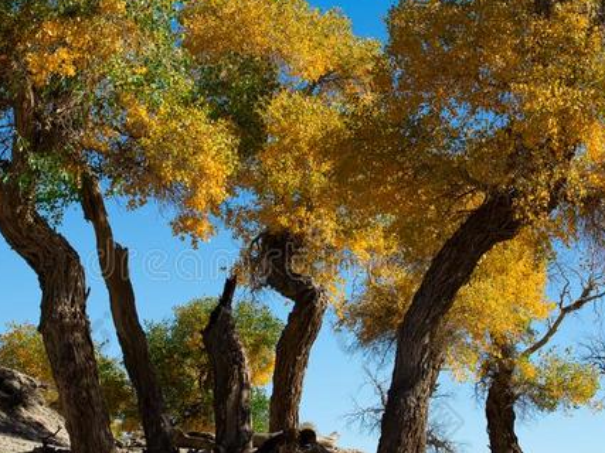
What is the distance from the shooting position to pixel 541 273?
79.6ft

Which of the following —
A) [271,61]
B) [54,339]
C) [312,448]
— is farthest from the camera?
[271,61]

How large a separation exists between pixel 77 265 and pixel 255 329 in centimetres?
1769

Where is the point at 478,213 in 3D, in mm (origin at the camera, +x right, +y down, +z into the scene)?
(2765, -211, 16023)

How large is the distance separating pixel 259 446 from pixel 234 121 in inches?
283

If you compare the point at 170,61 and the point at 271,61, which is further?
the point at 271,61

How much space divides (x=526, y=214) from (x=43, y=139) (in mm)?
7355

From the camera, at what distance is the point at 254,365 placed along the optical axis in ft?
104

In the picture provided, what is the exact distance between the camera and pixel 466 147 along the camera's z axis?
51.6 feet

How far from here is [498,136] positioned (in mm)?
15250

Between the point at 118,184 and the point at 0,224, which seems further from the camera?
the point at 118,184

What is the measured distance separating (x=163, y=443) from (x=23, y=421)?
5.75m

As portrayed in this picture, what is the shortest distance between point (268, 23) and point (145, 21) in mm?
8443

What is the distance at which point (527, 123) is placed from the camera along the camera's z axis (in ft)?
46.8

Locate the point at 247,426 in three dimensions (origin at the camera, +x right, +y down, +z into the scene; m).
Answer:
(-1.04, 3.78, 18.93)

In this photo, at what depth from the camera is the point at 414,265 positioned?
2130cm

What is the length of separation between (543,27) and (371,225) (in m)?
7.07

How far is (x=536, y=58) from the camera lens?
14.8 metres

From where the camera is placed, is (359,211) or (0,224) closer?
(0,224)

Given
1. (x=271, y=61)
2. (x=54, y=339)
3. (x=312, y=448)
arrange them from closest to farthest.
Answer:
(x=54, y=339) → (x=312, y=448) → (x=271, y=61)

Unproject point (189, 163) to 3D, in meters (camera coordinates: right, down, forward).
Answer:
(-1.84, -1.03, 16.37)

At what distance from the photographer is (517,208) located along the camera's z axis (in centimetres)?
1520

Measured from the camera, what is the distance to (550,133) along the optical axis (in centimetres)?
1466
